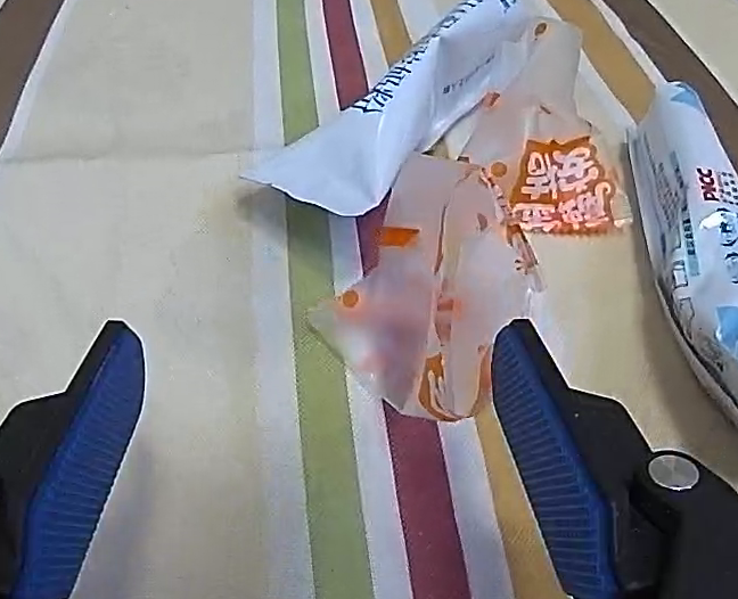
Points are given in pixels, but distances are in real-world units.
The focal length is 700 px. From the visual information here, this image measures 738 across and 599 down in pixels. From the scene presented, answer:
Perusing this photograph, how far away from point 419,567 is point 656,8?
29.8cm

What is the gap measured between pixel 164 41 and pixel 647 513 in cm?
24.6

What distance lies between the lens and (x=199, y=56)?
0.822 feet

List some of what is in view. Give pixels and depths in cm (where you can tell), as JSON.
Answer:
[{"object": "clear orange-printed wrapper", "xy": [432, 302]}, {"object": "white sachet", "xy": [410, 107], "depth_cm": 19.5}, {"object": "blue-white packet", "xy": [706, 246], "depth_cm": 17.6}]

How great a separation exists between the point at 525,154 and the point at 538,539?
4.38 inches

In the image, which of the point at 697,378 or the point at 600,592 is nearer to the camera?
the point at 600,592

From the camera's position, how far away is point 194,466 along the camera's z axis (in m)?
0.15

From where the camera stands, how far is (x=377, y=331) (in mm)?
180

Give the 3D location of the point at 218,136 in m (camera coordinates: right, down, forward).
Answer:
(-0.050, -0.053, 0.223)

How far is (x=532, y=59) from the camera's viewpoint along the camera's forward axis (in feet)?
0.65

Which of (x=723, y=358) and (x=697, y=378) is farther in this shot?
(x=697, y=378)

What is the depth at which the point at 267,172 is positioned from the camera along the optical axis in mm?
187

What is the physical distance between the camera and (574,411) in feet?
0.32

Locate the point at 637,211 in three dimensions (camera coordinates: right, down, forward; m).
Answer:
(0.088, -0.026, 0.218)

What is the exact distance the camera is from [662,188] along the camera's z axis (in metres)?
0.20

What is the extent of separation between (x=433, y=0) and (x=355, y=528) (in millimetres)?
237

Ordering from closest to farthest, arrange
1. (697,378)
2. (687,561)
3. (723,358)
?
(687,561)
(723,358)
(697,378)

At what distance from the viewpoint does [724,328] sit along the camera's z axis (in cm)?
15.1
